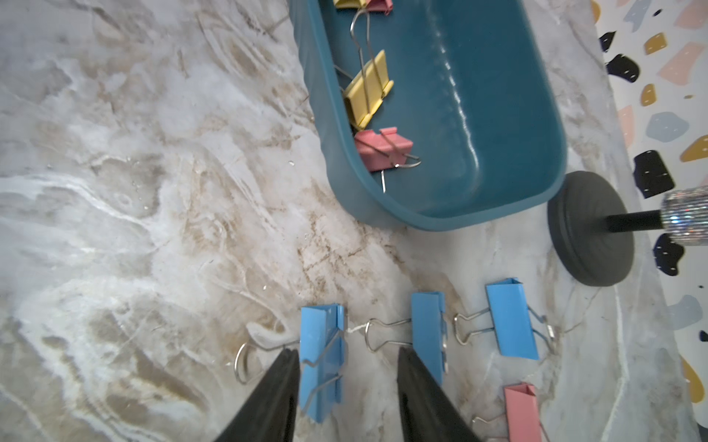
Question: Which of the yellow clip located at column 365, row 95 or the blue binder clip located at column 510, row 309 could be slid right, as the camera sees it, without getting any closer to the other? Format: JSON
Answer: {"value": "the blue binder clip"}

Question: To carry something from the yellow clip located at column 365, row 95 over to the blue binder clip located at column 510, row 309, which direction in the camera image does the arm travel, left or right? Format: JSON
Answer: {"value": "right"}

